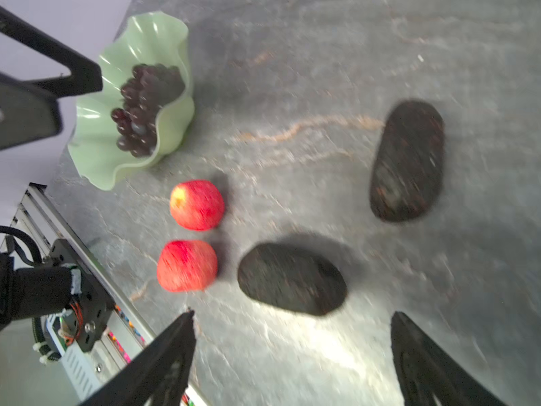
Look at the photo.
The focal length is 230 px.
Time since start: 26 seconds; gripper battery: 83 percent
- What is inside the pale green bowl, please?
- Dark grapes are in the bowl.
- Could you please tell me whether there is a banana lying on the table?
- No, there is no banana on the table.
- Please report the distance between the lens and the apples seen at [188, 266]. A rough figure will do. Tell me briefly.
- I'd estimate 0.22 m.
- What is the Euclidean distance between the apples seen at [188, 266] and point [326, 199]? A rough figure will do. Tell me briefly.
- My estimate is 0.14 m.
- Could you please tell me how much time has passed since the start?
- 26 seconds have passed since the start.
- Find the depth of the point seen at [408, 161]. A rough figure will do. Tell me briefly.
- Estimated at 0.14 m.
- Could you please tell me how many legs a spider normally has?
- A spider normally has eight legs.
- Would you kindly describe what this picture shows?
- A robot's gripper is above a grey, marble-patterned surface holding two dark oval objects, two red apple-like fruits and a green wavy-edged bowl of dark grapes.
